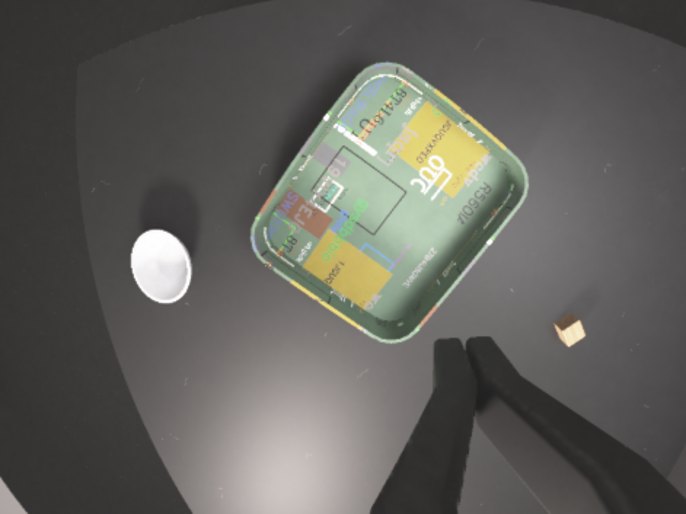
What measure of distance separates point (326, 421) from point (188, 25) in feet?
1.699

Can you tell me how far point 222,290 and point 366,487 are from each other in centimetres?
35.7

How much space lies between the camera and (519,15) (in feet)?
0.954

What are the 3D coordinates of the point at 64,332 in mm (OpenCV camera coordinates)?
(-1444, 340, 1416)

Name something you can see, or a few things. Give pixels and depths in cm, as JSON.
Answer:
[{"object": "bowl", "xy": [160, 265], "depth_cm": 39.6}, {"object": "cube", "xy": [570, 329], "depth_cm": 34.2}, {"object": "tray", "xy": [389, 203], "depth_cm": 35.4}]

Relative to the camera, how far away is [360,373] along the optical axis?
40.8 cm

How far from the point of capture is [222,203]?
14.75 inches

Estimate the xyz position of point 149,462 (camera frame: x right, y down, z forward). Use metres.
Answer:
(-1.141, 1.105, 1.574)

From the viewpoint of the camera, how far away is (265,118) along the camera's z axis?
34.9cm

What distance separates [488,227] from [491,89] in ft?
0.482

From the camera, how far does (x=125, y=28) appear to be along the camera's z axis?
1.049 metres

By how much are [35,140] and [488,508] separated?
2110mm

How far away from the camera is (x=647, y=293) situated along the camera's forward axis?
13.57 inches

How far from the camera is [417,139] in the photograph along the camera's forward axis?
336 mm

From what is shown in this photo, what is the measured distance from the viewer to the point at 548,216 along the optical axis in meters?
0.341
